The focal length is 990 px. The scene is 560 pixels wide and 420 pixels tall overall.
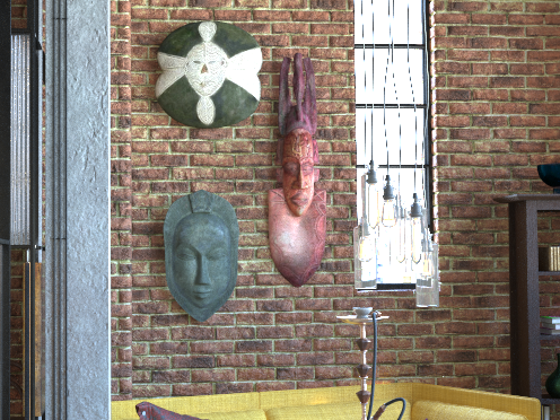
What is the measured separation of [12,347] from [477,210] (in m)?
2.38

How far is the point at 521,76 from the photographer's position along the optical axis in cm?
513

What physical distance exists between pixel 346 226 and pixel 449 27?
115cm

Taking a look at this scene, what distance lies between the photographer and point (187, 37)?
15.6 ft

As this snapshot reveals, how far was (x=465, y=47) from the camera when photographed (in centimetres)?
509

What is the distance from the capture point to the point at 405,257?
3341 millimetres

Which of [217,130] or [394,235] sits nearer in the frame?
[394,235]

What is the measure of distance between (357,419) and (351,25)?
76.3 inches

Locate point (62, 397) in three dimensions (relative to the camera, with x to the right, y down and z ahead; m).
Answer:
(-0.71, 0.62, 3.24)

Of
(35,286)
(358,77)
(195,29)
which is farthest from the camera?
(358,77)

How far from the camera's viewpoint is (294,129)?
4816mm

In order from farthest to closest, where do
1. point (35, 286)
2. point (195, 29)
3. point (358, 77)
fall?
point (358, 77)
point (195, 29)
point (35, 286)

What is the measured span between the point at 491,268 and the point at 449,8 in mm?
1333

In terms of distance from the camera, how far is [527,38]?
16.9ft

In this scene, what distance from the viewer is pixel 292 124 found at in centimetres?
482

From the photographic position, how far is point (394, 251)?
326 cm

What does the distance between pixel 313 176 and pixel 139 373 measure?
1.27m

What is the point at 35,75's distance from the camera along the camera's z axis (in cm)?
329

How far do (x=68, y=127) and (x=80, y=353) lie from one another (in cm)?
75

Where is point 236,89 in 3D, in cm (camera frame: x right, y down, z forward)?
(-21, -58, 479)

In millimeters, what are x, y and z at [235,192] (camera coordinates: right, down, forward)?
(-221, -86, 4896)

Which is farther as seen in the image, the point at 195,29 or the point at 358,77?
the point at 358,77
